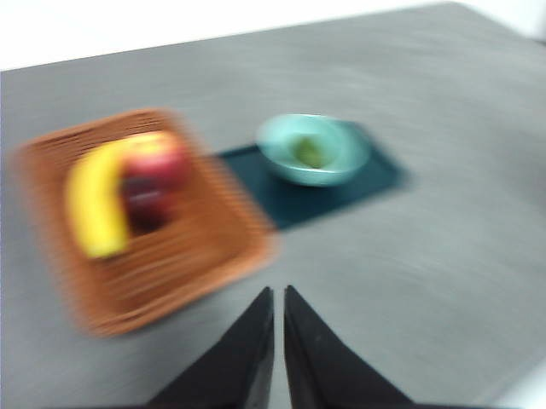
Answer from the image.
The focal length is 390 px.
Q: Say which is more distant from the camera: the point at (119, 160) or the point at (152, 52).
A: point at (152, 52)
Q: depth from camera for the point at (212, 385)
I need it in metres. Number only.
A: 0.072
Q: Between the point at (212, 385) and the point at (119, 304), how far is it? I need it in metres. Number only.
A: 0.368
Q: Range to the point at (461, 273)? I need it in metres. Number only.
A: 0.471
